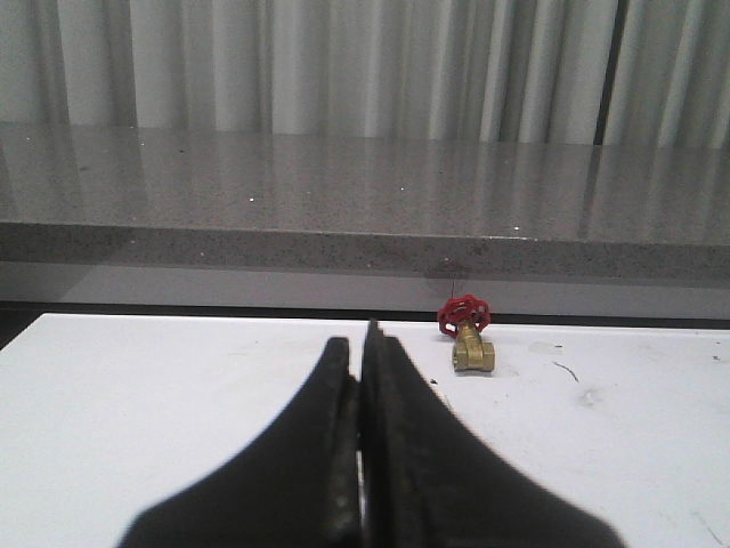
Taking 100 cm as the threshold, is the red handwheel at <464, 311> beyond it from the camera? Write 1 for yes and 0 for no.
0
The spot at pixel <24, 226> and the spot at pixel <581, 33>: which is further from the camera?
spot at pixel <581, 33>
Tell me the distance from the camera to the spot at pixel <256, 349>. Use centimeters. Just the number.
52.2
distance the red handwheel at <464, 311> and the spot at pixel <226, 247>
Use centimeters. Just the number.
24.4
For the log: distance between the spot at pixel <256, 349> and the spot at pixel <24, 226>? Use centimeters. Just the number.
25.8
